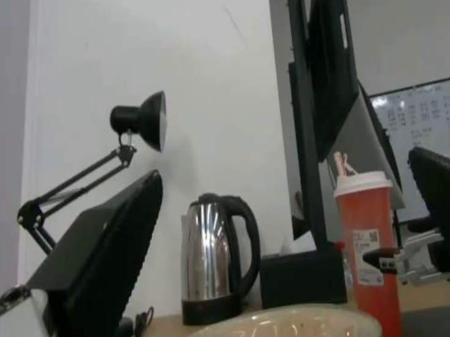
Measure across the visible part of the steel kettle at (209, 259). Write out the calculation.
Physical span ≈ 20.0 cm
Opposite edges: (181, 259), (260, 259)
Span in the image = 260 - 181 = 79 px
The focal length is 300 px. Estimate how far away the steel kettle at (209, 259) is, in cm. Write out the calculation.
Depth = focal length × physical span / span in the image = 300 × 20.0 / 79 = 75.9 cm
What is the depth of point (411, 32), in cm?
290.5
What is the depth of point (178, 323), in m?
0.758
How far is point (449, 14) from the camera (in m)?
2.895
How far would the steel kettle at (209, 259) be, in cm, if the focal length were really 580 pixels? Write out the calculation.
Depth = focal length × physical span / span in the image = 580 × 20.0 / 79 = 146.8 cm
